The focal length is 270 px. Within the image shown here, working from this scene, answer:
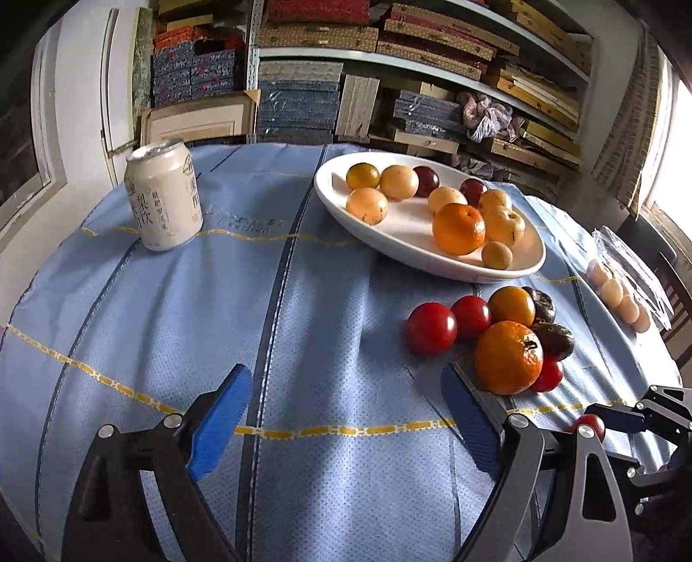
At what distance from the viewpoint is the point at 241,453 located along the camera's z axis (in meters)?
0.105

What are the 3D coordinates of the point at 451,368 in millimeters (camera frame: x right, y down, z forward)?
(43, 31, 101)

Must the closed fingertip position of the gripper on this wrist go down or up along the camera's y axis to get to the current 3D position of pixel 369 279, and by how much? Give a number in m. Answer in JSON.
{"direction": "up", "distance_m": 0.045}

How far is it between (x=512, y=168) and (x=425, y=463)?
1533 mm

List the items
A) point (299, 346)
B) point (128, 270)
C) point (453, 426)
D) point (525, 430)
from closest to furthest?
point (525, 430), point (453, 426), point (299, 346), point (128, 270)

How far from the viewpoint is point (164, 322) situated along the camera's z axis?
14.7 cm

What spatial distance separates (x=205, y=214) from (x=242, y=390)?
205 mm

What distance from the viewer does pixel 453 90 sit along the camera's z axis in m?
1.009

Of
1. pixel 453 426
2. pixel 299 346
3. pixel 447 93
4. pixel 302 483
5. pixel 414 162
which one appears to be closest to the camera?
pixel 302 483

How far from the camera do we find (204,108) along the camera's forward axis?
0.875 m

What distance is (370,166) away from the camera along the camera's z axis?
0.264 m

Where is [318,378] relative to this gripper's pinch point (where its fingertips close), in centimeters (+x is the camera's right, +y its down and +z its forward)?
(-1.5, 1.1, 0.8)

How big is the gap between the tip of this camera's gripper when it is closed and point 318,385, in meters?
0.022

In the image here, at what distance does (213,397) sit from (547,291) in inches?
11.79

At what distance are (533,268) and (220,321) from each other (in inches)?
9.49

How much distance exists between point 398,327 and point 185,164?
20.4cm

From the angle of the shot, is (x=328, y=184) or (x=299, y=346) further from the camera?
(x=328, y=184)

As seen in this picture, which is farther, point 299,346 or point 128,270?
point 128,270

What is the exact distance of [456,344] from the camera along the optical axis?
6.44 inches

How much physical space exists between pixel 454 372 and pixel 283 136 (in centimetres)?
135.3

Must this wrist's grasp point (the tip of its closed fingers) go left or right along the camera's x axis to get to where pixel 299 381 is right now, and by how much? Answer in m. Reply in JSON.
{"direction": "left", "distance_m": 0.025}

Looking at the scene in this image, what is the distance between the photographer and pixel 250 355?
144mm

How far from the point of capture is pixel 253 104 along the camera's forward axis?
91.4 cm

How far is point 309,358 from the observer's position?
14.7 centimetres

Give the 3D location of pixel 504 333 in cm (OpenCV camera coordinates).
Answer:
(9.1, 2.3, 13.3)

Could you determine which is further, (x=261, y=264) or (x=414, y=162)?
(x=414, y=162)

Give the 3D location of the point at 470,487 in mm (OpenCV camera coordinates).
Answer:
(65, 101, 100)
